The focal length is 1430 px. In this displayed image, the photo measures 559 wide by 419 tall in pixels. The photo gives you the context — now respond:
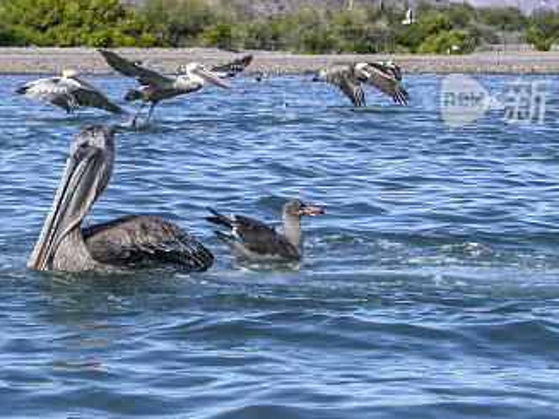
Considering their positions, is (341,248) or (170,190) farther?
(170,190)

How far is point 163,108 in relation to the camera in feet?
124

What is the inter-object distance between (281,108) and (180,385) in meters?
30.4

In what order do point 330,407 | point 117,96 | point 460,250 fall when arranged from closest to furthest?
point 330,407, point 460,250, point 117,96

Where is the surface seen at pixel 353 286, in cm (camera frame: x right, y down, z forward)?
(53, 55, 1055)

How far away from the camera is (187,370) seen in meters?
7.74

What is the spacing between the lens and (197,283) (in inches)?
416

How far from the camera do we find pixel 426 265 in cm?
1159

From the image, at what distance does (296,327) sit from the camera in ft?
29.6

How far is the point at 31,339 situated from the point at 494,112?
33.9 metres

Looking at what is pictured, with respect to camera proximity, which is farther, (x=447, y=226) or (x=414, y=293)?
(x=447, y=226)

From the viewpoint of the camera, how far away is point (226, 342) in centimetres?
850

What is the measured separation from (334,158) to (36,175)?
5.38 metres

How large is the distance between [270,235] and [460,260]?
1.67 metres

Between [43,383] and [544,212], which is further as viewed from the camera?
[544,212]

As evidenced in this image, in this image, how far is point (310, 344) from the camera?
854cm

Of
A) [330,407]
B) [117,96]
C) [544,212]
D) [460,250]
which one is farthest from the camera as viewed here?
[117,96]

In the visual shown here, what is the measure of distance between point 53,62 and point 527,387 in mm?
63119

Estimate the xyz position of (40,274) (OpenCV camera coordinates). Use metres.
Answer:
(-1.73, 0.48, 10.32)

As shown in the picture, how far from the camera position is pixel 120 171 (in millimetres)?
19105

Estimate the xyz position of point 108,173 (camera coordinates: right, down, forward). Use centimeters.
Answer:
(-125, -26, 1043)

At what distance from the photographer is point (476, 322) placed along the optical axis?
30.6 ft

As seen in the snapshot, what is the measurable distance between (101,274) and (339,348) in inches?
96.3
